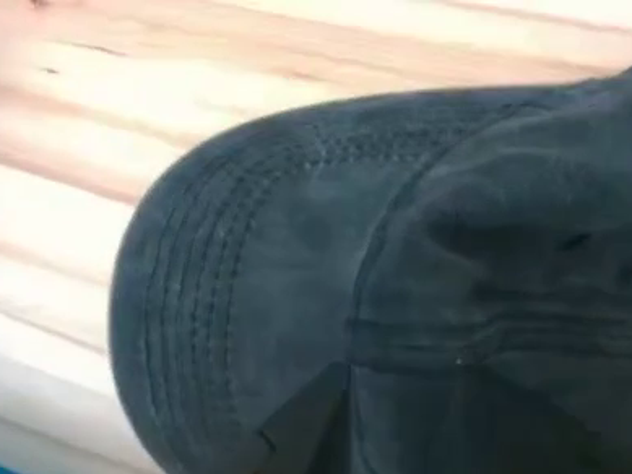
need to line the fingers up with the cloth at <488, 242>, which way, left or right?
Right.
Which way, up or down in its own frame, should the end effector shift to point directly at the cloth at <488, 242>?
Up.
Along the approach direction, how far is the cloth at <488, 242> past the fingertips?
32 mm.
